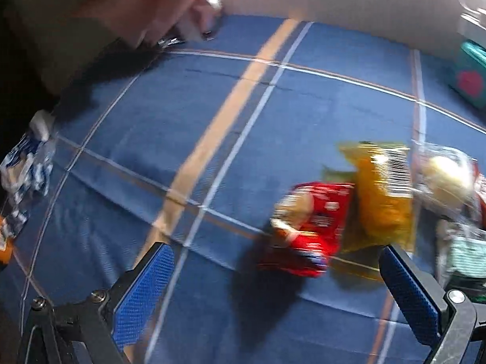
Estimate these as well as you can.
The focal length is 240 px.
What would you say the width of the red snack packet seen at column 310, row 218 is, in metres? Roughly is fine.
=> About 0.05 metres, judging by the image.
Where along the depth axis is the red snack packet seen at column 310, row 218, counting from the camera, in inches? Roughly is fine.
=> I'd estimate 7 inches.
